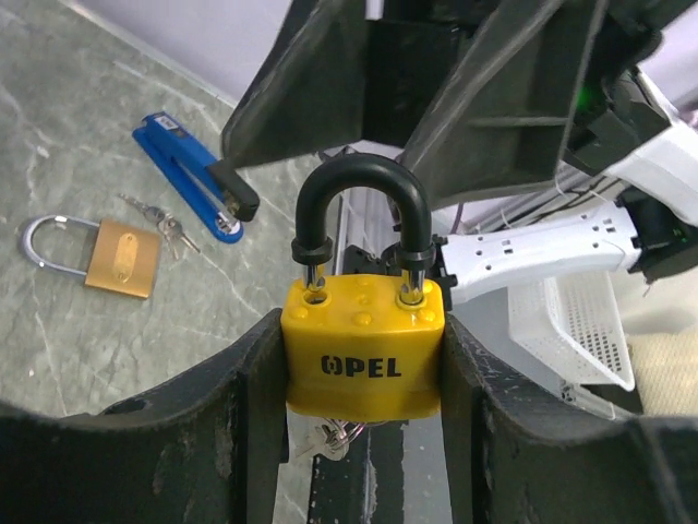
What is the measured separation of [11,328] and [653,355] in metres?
1.675

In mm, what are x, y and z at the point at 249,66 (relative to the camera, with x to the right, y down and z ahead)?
(-132, -262, 643)

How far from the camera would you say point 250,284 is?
0.518 m

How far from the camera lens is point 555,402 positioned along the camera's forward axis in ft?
0.253

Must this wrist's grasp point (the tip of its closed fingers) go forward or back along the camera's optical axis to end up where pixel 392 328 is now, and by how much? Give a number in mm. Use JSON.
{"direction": "back", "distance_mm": 29}

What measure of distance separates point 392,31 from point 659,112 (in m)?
0.200

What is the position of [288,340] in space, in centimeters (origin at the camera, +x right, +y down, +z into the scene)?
(-1.6, 2.0, 12.5)

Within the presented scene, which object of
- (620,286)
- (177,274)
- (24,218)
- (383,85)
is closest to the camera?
(383,85)

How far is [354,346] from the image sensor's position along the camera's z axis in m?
0.121

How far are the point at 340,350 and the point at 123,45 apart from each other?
1.894 ft

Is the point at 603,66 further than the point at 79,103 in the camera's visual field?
No

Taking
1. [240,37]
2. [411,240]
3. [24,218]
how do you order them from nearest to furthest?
1. [411,240]
2. [24,218]
3. [240,37]

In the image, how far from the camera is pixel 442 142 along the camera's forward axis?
0.124m

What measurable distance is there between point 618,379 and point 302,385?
0.793 metres

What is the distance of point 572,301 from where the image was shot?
963mm

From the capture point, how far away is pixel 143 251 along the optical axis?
1.460ft

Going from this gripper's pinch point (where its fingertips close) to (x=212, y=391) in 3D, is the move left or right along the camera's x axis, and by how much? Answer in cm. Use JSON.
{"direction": "left", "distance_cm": 3.0}

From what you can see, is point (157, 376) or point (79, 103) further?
point (79, 103)

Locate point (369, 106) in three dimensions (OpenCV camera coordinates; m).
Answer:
(0.009, -0.067, 0.203)

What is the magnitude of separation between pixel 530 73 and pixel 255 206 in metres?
0.374

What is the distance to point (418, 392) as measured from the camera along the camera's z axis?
126 mm

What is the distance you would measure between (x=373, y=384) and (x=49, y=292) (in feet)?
1.202

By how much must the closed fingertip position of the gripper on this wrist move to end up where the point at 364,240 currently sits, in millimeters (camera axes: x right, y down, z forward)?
(17, -48, 519)

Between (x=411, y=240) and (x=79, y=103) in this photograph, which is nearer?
(x=411, y=240)

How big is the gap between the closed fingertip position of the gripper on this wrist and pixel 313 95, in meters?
0.083

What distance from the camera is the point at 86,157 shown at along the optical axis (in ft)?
1.543

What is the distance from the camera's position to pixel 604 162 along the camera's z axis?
0.281 metres
